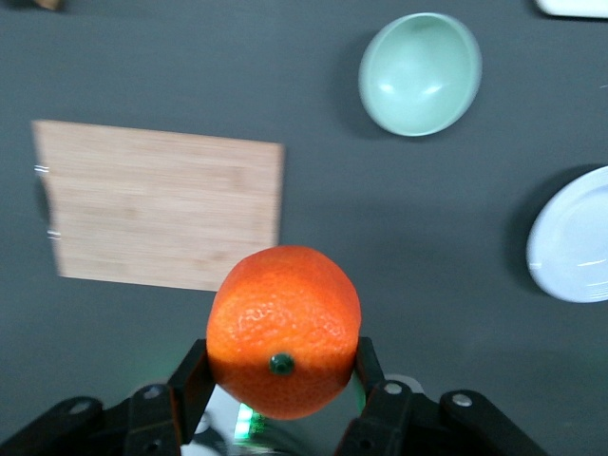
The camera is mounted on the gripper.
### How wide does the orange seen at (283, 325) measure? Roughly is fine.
Approximately 57 millimetres.

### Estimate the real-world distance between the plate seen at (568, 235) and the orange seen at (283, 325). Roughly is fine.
Approximately 565 millimetres.

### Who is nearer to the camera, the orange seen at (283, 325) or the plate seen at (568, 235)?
The orange.

